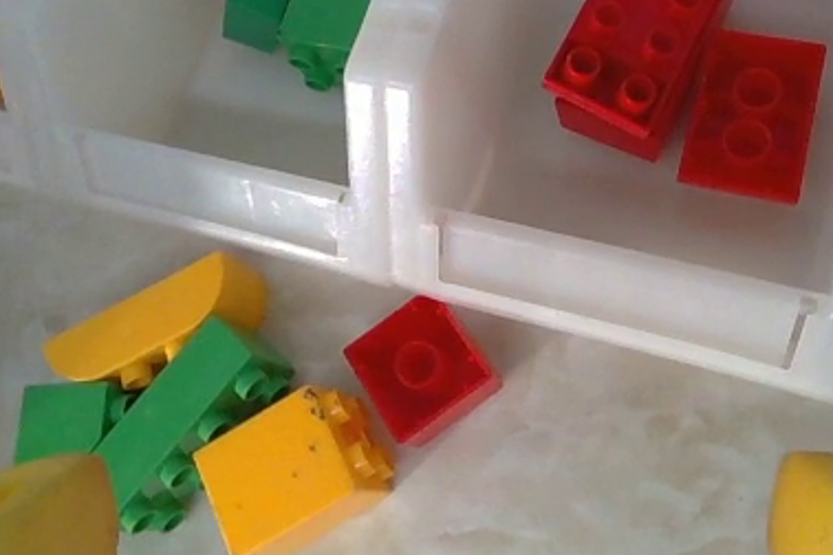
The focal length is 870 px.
### After mirroring the image left-to-right, would the yellow lego seen at 285,470 sit to the right or left of the loose red lego seen at 422,371?
right

### If a wiper moved rightward across the whole photo, which would it pass later, the yellow lego seen at 285,470 or the loose red lego seen at 422,371?
the loose red lego

